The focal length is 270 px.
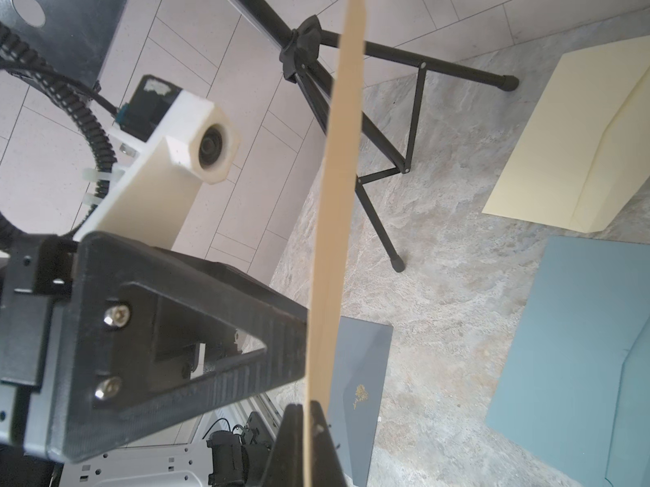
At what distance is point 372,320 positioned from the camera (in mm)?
476

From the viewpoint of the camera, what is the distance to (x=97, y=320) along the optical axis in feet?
0.274

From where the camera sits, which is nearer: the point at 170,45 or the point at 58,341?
the point at 58,341

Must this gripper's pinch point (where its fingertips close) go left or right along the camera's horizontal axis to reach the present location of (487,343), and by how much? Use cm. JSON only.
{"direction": "right", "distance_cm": 20.8}

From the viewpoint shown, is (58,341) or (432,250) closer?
(58,341)

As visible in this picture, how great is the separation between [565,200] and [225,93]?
640mm

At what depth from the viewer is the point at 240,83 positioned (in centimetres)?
63.7

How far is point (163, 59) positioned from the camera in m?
0.542

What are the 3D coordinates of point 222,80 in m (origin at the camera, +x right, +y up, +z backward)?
(-0.234, 0.341, -0.615)

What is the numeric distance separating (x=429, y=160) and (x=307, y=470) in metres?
0.519

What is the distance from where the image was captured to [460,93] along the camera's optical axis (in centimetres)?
51.2

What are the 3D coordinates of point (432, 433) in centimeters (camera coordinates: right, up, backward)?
(13.9, -23.2, -35.8)

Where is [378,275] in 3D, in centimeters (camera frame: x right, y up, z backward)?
(9.3, -5.6, -50.0)

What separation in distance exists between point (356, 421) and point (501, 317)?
0.842 ft

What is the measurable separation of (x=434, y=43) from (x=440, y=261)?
370mm

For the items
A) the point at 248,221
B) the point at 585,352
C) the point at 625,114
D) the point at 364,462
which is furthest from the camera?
the point at 248,221

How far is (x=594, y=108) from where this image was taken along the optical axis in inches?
14.53

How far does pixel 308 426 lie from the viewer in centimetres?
7.4

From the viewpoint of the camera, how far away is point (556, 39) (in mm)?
429

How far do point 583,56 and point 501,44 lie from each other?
121 mm

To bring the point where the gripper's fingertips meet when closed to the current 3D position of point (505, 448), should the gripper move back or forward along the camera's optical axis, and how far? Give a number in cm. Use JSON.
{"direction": "forward", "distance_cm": 21.7}

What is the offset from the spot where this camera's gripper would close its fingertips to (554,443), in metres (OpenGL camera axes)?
(0.238, -0.133, -0.195)

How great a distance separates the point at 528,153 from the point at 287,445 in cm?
46.4

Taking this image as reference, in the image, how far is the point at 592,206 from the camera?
0.336m

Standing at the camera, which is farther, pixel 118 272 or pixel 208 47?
pixel 208 47

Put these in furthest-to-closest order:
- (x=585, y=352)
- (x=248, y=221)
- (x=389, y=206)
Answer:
(x=248, y=221) > (x=389, y=206) > (x=585, y=352)

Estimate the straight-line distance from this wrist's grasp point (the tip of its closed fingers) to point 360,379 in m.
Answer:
0.397
